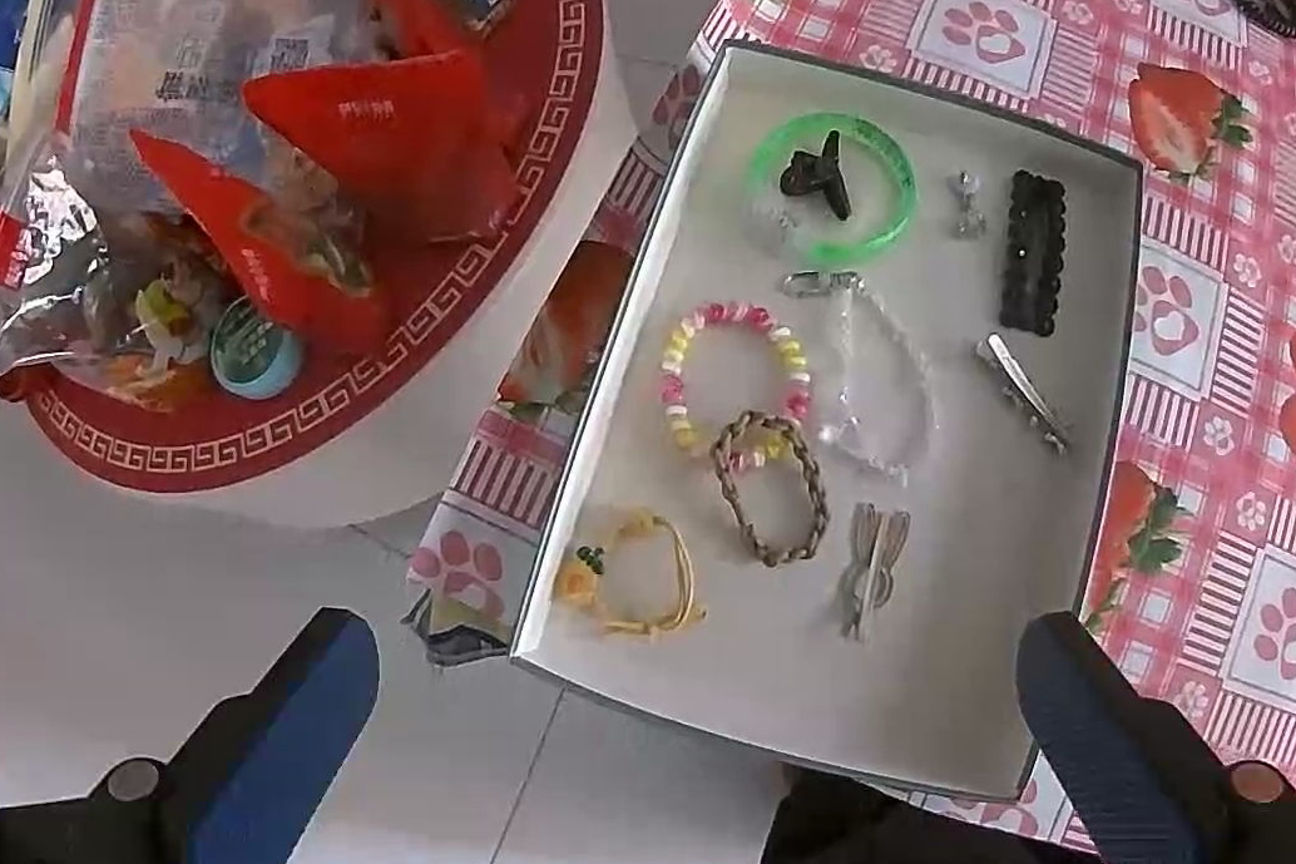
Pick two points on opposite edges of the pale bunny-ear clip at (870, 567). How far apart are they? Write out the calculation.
Actual span: about 5.6 cm
Edge pixels: (855, 639), (883, 509)
Apparent span = sqrt((883 - 855)^2 + (639 - 509)^2) = 133 px
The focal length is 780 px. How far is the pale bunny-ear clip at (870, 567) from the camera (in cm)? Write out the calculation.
Distance from the camera = focal length * actual span / apparent span = 780 * 5.6 / 133 = 32.8 cm
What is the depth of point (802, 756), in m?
0.27
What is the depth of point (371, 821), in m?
0.81
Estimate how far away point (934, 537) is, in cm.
31.3
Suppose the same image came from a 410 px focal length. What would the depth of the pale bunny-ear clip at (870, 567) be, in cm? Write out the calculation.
Distance from the camera = focal length * actual span / apparent span = 410 * 5.6 / 133 = 17.3 cm
